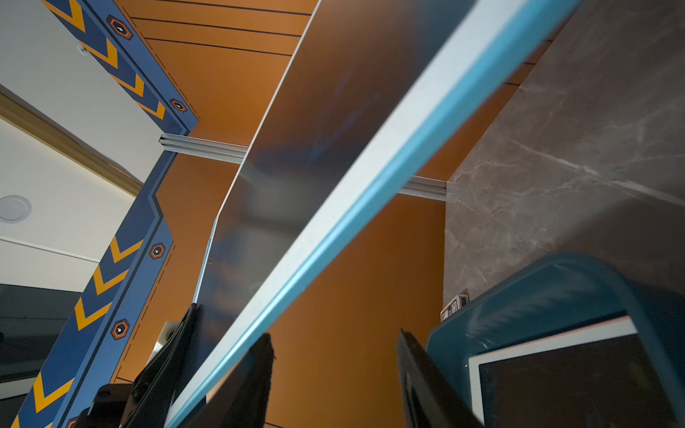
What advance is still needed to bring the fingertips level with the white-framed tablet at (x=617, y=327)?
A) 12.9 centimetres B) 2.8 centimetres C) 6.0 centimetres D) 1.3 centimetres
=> C
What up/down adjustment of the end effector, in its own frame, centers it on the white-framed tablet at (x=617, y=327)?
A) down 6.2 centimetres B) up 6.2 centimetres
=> A
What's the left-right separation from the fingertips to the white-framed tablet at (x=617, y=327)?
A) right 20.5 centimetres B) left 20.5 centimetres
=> A
